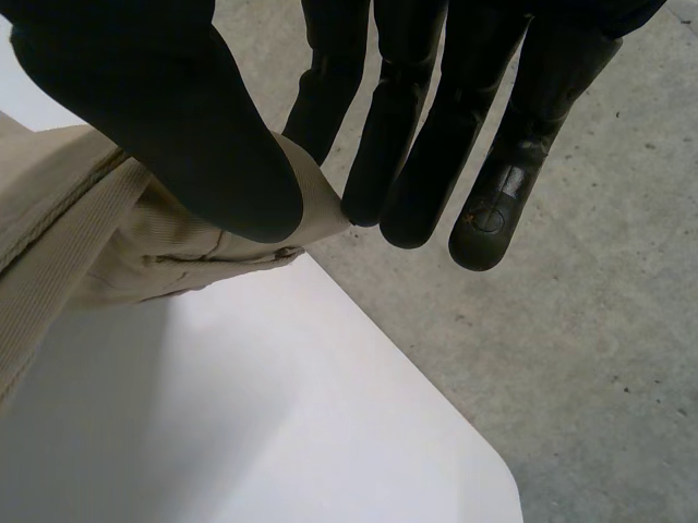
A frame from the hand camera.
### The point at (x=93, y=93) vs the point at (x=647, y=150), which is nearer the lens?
the point at (x=93, y=93)

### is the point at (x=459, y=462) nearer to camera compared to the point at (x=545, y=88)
no

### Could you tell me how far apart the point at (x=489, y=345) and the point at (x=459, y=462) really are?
0.178 metres

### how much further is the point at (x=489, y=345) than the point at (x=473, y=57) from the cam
0.537 metres

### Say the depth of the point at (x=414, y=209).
0.130 metres

